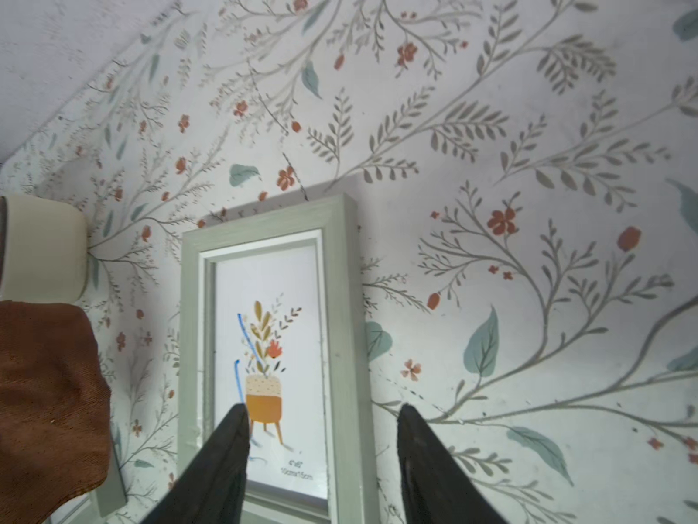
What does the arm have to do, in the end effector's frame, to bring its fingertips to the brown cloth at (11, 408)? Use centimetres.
left: 19.2 / down: 7.0 / forward: 5.7
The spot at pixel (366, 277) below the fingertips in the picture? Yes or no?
no
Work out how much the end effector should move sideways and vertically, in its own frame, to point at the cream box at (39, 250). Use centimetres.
left: 29.7 / down: 4.2
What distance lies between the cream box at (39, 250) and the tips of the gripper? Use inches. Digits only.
14.4
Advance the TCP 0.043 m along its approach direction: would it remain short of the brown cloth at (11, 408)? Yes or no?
yes
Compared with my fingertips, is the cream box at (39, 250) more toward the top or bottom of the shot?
top
